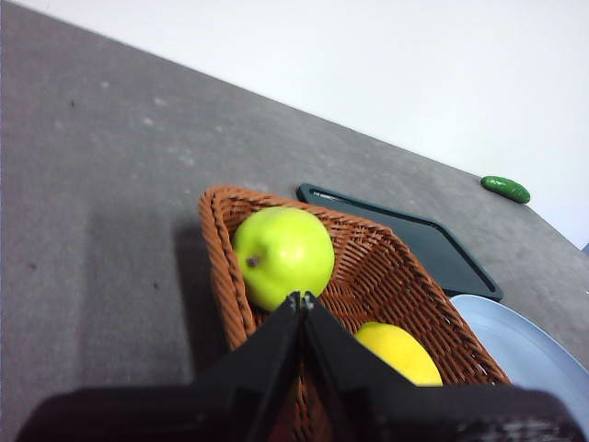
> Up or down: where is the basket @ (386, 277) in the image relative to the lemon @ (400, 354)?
up
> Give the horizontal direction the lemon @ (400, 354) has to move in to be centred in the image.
left
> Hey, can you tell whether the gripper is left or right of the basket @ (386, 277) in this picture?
left
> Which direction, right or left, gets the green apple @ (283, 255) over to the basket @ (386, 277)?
right
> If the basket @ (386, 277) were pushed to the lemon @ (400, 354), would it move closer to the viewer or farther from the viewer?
closer
